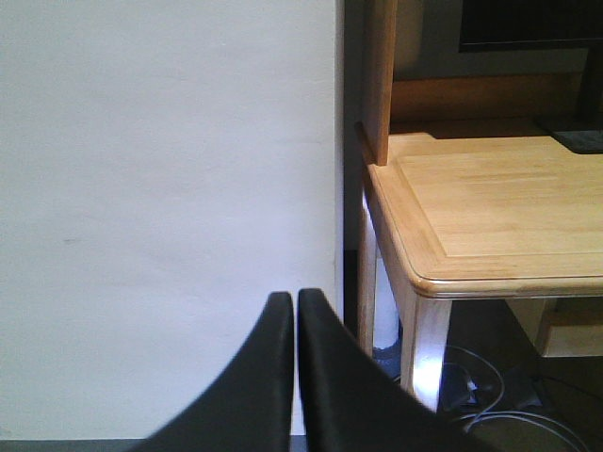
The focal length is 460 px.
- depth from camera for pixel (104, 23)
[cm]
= 63.9
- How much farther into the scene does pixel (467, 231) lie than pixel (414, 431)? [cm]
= 48.5
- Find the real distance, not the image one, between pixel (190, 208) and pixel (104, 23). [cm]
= 29.8
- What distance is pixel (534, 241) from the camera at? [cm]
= 52.1
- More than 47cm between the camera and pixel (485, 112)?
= yes
